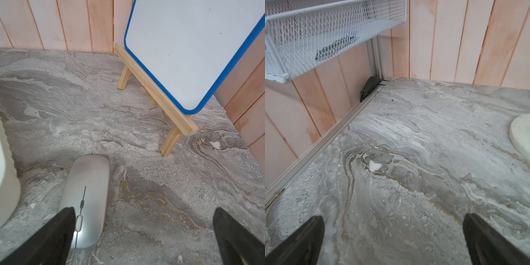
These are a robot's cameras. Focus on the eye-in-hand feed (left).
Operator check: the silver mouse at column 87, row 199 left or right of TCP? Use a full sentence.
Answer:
For alignment with the silver mouse at column 87, row 199, the direction of travel is left.
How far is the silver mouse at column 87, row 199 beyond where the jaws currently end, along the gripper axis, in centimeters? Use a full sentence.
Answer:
To be level with the silver mouse at column 87, row 199, the gripper must still advance 7.5 cm.
